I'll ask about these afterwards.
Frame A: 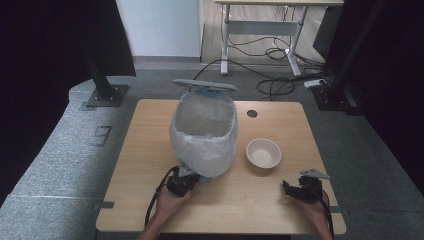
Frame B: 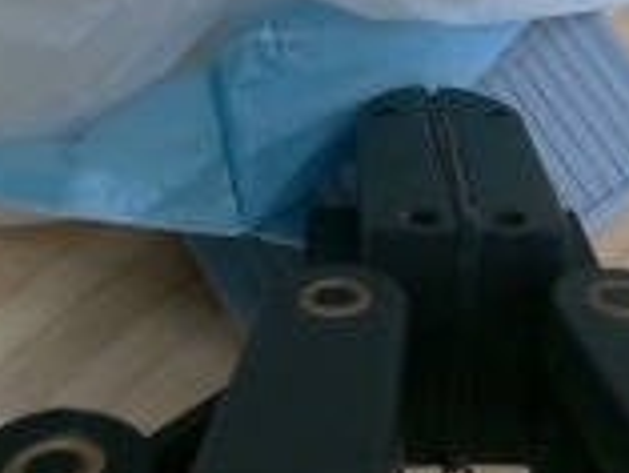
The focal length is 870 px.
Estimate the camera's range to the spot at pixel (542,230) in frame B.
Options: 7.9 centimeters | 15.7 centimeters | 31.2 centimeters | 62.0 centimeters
7.9 centimeters

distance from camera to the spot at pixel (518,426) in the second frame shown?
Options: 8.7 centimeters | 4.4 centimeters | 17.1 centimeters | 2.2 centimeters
8.7 centimeters

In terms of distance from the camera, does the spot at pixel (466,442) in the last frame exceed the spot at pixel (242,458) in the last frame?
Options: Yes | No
Yes

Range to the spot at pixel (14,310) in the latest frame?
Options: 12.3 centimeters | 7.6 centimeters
12.3 centimeters

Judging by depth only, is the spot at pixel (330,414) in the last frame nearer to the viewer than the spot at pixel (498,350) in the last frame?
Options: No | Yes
Yes

